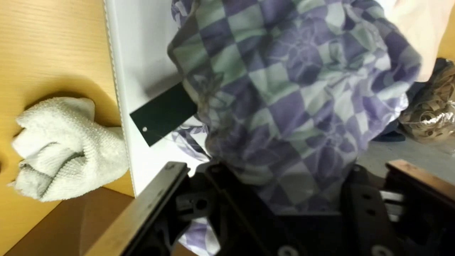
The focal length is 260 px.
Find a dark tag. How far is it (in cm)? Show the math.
Location: (164, 113)
Endpoints: (154, 98), (174, 128)
Span in pixels = √((174 - 154)² + (128 - 98)²) = 36 px
Physical span ≈ 3.1 cm
Depth = focal length × physical span / span in pixels = 260 × 3.1 / 36 = 22.4 cm
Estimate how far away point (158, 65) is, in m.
0.22
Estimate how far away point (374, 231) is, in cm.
7.8
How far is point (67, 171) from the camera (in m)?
0.38
